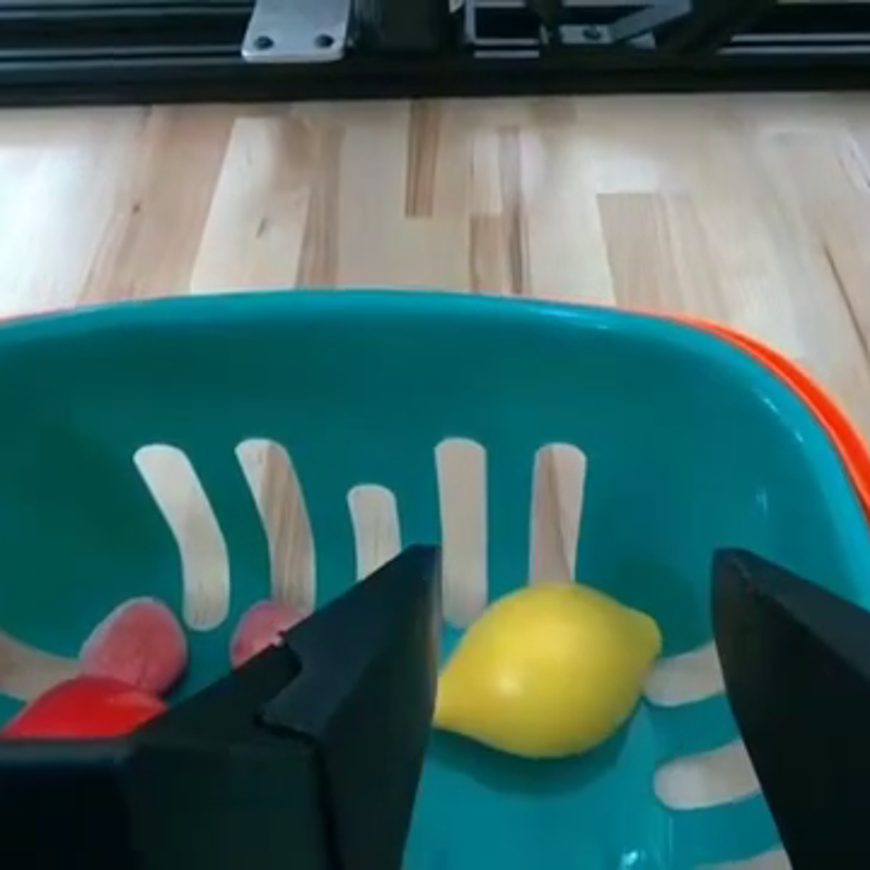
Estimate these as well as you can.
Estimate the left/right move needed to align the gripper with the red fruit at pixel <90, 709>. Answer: 10 centimeters to the left
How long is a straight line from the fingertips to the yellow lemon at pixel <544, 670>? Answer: 9 centimeters
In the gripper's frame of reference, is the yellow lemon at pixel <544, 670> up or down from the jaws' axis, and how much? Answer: 6 centimeters down
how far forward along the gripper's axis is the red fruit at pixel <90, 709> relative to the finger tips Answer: 5 centimeters
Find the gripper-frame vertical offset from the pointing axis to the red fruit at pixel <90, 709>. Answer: 6 centimeters down
